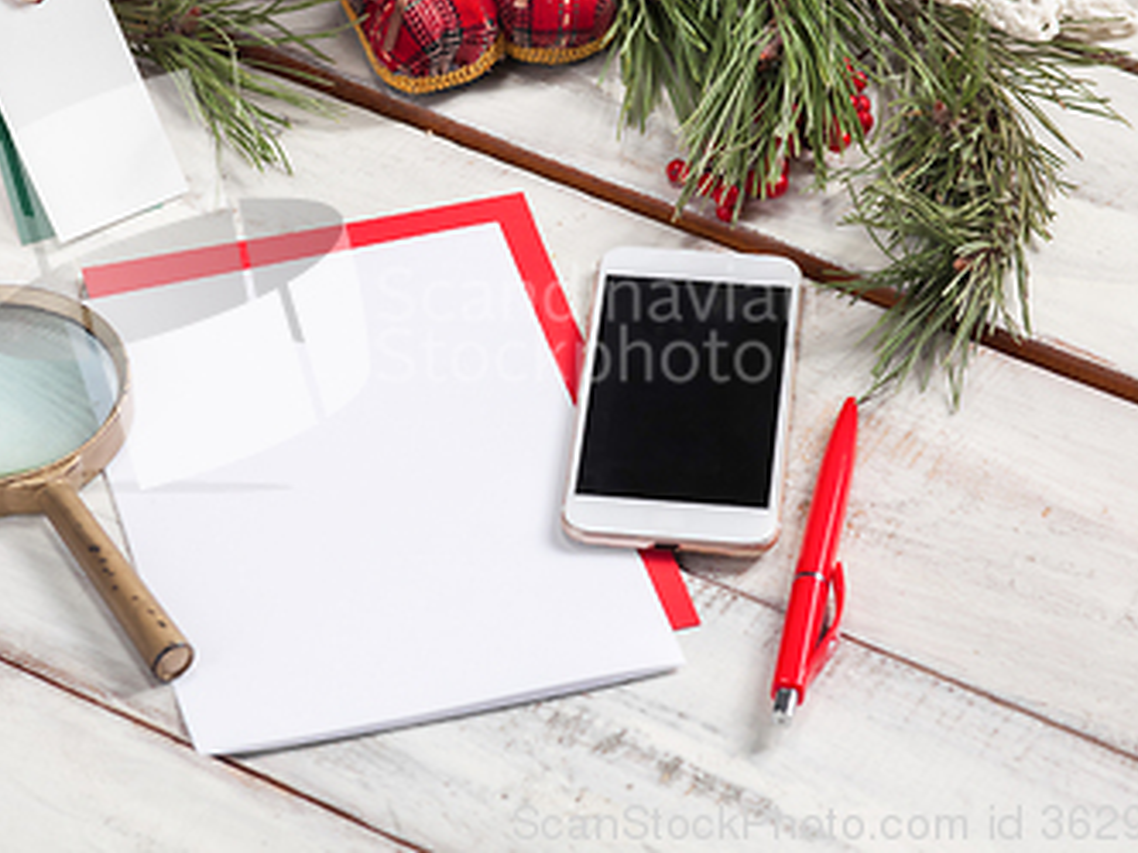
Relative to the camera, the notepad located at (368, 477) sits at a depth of 826 mm.
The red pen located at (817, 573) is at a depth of 781 mm.
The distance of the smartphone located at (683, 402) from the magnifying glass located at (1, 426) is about 246 mm.
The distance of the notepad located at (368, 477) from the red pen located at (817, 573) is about 163 mm.
